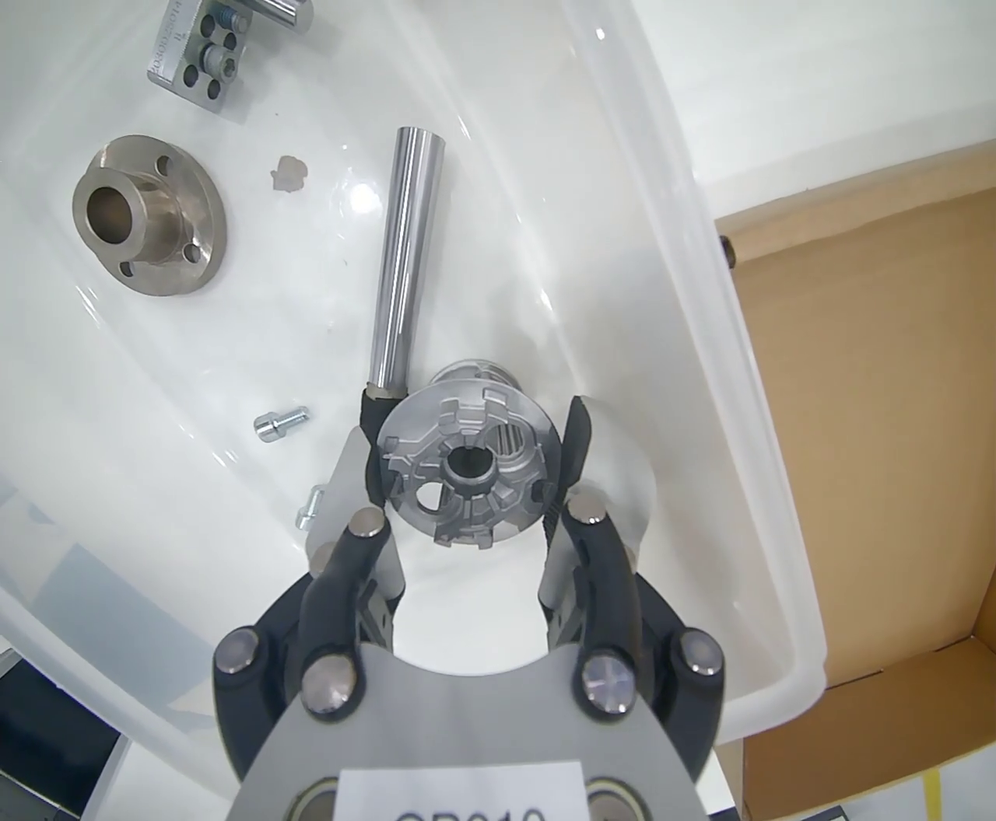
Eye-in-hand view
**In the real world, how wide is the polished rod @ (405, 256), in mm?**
16

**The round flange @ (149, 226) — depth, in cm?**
12.4

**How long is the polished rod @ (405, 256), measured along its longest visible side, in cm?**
10.0

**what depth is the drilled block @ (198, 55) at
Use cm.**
10.7

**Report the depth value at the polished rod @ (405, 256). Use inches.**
5.4

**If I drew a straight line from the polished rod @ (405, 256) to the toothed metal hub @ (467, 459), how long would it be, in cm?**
8.0

